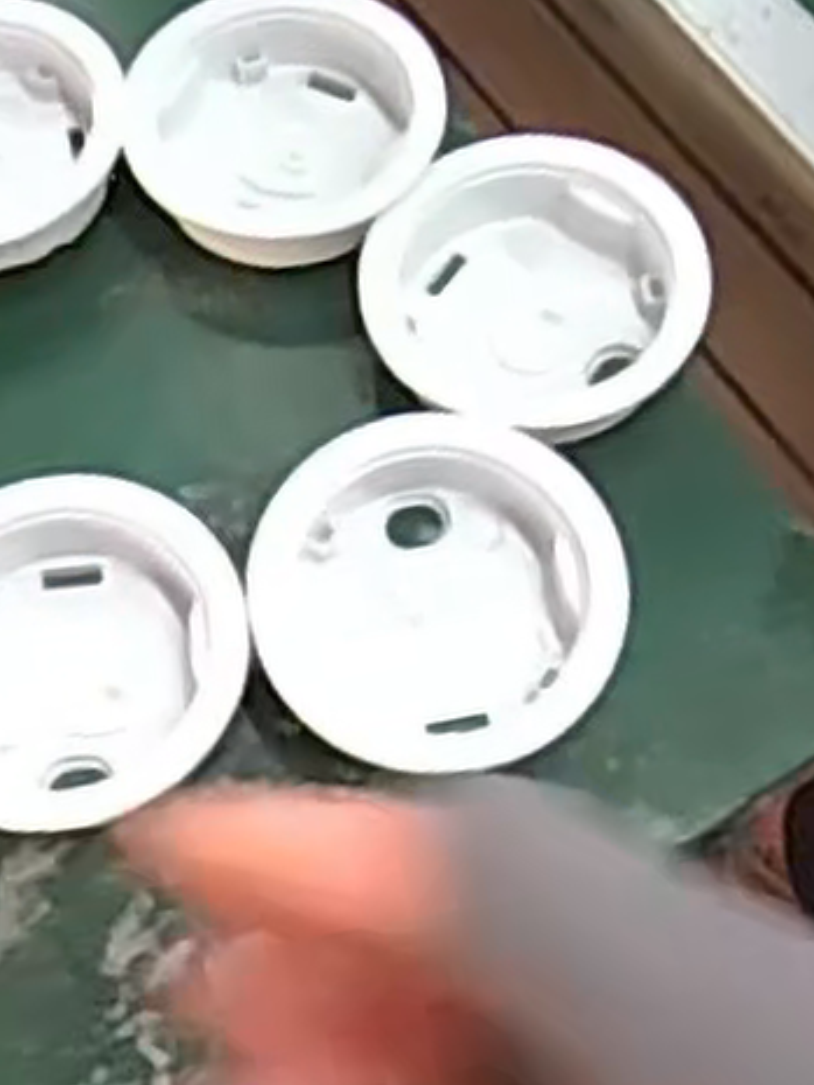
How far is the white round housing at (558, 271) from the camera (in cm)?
40.2
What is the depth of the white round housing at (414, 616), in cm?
37.0
